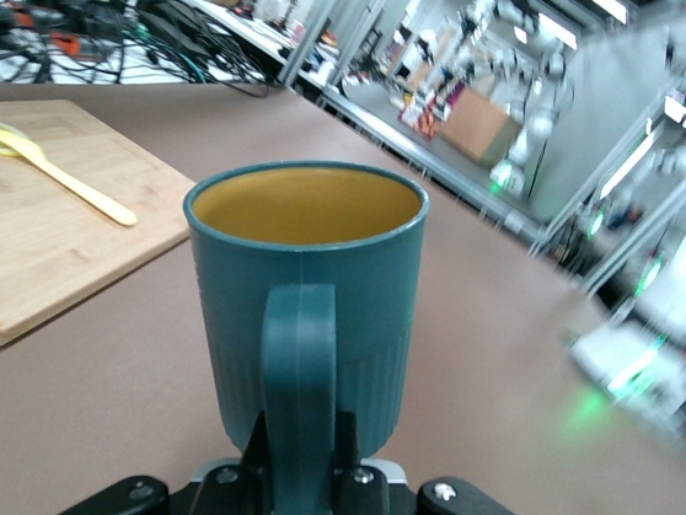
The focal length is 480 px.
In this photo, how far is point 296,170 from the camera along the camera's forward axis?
19.1 centimetres

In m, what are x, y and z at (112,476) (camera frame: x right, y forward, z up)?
(-0.131, 0.266, -0.125)

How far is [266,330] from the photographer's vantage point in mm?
117

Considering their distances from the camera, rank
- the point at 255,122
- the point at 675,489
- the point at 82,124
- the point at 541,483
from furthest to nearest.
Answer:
the point at 255,122, the point at 675,489, the point at 82,124, the point at 541,483

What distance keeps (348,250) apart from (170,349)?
28.5cm

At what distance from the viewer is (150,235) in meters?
0.445

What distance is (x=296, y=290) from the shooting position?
0.126m

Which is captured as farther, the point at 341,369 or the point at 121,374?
the point at 121,374

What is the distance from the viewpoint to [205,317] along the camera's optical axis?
0.515 feet

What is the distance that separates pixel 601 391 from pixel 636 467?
0.194 metres

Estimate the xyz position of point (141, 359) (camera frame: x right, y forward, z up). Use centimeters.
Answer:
(-14.6, 34.3, -7.4)

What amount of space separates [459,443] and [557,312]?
28.83 inches

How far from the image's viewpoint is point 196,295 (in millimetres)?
435

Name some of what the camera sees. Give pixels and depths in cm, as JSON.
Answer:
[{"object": "fork", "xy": [90, 194], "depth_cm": 43.2}, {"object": "board", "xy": [11, 241], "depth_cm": 34.3}, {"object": "cup", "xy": [309, 293], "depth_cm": 12.5}]

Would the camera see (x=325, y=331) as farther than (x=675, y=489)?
No

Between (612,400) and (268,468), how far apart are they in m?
0.864

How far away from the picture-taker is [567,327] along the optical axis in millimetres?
1048

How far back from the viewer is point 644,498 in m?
0.597
